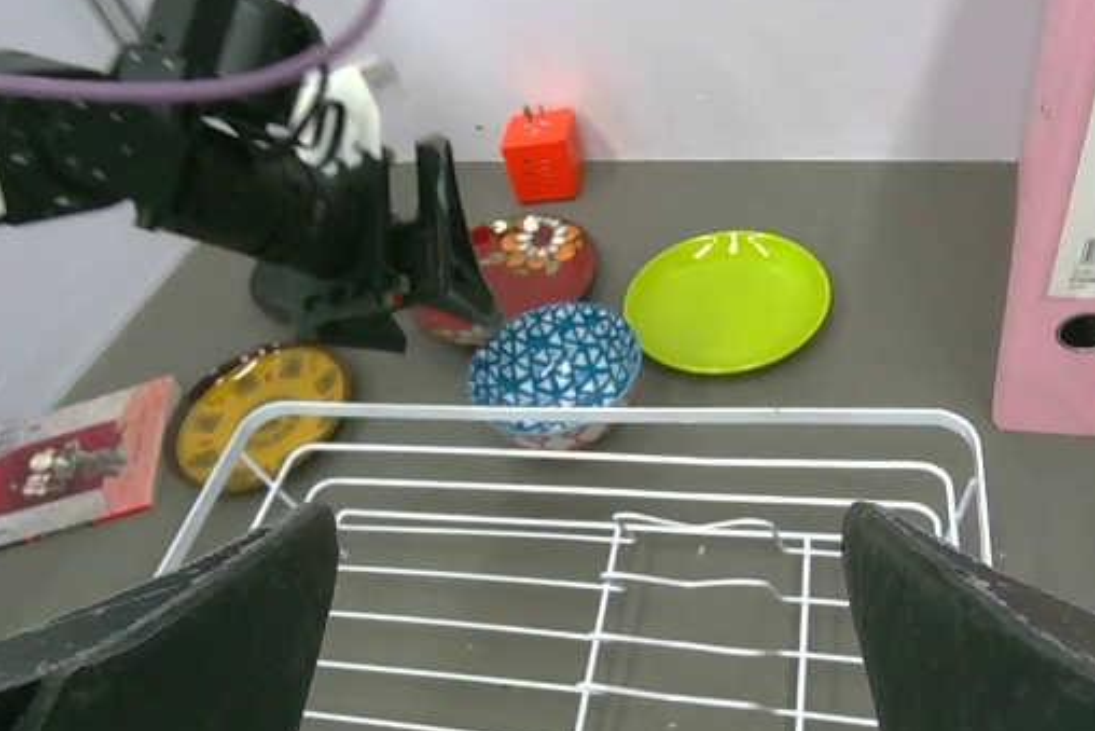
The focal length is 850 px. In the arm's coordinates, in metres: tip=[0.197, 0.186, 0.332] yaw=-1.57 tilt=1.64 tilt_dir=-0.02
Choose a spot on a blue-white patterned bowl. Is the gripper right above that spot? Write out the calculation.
Blue-white patterned bowl: at (570, 354)
Where the gripper would land: below the image
Error right in the image ≈ -0.075 m
Error up in the image ≈ 0.337 m
Image right, in the arm's axes = (cos(yaw), sin(yaw)) = (cos(-1.57), sin(-1.57)) = (0.001, -1.000)
Image up, in the arm's axes = (-sin(yaw), cos(yaw)) = (1.000, 0.001)
Move = error right · image right + error up · image up = -0.075 · (0.001, -1.000) + 0.337 · (1.000, 0.001) = (0.337, 0.075) m
Target = tip + move = (0.197, 0.186) + (0.337, 0.075) = (0.534, 0.261) m
Length of the move = √(0.337² + 0.075²) = 0.345 m
Lined up (within 0.02 m)? 0.345 ≥ 0.02, so no
